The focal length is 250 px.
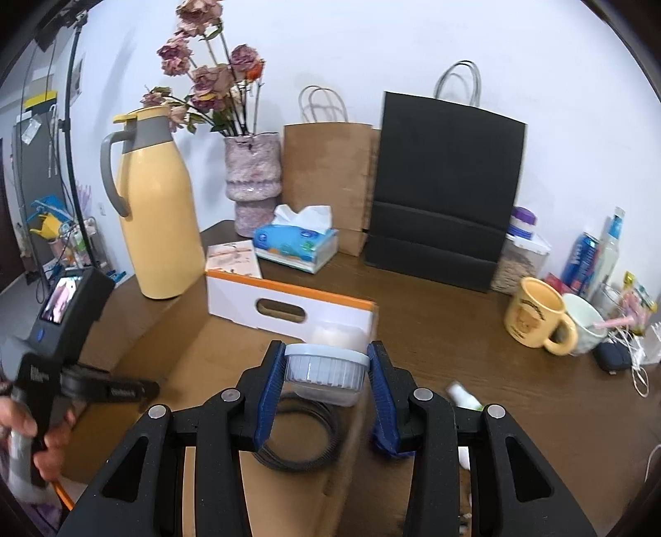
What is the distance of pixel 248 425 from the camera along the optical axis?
0.214 feet

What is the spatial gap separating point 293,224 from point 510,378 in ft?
1.490

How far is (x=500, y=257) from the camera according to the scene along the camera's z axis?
382 millimetres

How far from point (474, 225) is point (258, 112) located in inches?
21.14

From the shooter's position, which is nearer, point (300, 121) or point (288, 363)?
point (288, 363)

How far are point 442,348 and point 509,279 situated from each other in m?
0.239

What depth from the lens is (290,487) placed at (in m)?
0.163

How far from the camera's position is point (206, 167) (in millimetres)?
647

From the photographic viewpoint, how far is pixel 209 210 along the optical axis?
0.721 m

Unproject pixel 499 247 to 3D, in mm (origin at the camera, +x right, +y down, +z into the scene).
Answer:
(307, -59, 372)

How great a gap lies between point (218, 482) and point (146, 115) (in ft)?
1.372

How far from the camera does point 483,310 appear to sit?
14.90 inches

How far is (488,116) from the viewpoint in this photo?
0.279 metres

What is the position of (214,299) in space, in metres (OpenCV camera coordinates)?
(-0.152, 0.025, 0.322)

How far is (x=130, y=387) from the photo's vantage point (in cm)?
15.3

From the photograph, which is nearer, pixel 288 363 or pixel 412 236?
pixel 288 363

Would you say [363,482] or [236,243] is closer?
[363,482]
